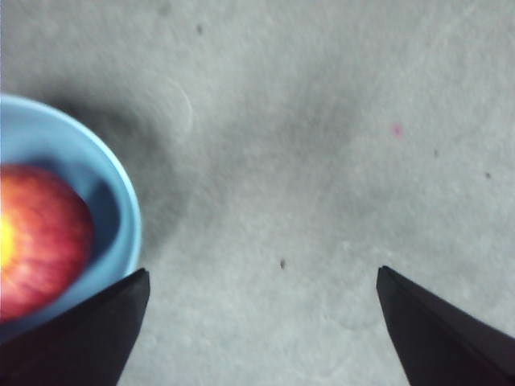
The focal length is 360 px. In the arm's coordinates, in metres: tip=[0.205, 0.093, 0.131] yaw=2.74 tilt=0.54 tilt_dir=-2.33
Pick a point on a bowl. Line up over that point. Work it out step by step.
Bowl: pixel (121, 216)
Where the gripper would land: (227, 260)
Gap right in the image ≈ -0.062 m
Gap up in the image ≈ 0.026 m
Image right, in the arm's axes = (cos(yaw), sin(yaw)) = (cos(2.74), sin(2.74)) = (-0.920, 0.391)
Image up, in the arm's axes = (-sin(yaw), cos(yaw)) = (-0.391, -0.920)
Move = gap right * image right + gap up * image up = -0.062 * (-0.920, 0.391) + 0.026 * (-0.391, -0.920) = (0.047, -0.048) m
Goal = tip + move = (0.205, 0.093) + (0.047, -0.048) = (0.252, 0.045) m
Length of the move = sqrt(0.047^2 + (-0.048)^2) = 0.067 m
Lined up to begin with (within 0.02 m)? 0.067 >= 0.02, so no
